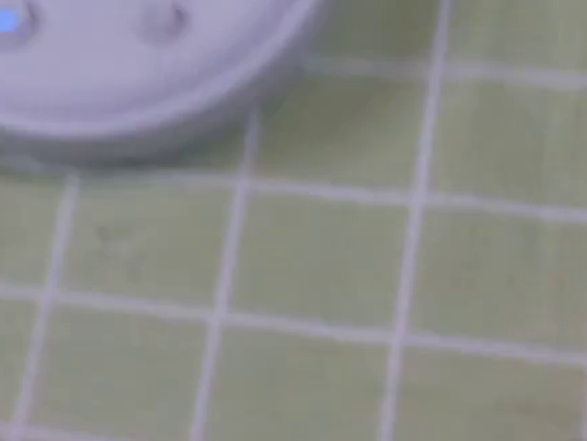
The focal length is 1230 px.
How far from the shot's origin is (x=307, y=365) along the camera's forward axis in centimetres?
32.5

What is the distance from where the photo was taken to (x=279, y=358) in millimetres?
326

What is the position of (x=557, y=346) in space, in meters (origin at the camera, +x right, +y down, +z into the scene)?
(0.067, 0.032, 0.322)

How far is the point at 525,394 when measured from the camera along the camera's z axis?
319 millimetres

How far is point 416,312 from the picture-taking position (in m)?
0.327

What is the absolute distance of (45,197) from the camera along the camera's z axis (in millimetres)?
346

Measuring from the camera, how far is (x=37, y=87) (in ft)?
1.061

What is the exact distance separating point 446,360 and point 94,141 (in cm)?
10.9

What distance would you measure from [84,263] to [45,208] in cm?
2.1

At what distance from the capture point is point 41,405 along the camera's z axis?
32.6 centimetres

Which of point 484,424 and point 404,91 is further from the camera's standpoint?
point 404,91

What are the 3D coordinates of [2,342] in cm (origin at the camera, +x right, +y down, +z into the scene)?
(-8.0, 3.4, 33.2)

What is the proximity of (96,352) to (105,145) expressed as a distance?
0.184 feet

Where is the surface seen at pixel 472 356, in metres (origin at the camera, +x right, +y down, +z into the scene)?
(0.046, 0.035, 0.323)

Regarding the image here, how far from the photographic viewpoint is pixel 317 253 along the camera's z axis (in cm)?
33.4

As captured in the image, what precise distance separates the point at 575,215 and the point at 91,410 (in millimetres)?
138

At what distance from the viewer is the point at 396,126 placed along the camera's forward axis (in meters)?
0.345

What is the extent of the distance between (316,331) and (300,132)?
0.058 meters

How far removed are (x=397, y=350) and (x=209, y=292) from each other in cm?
5.3
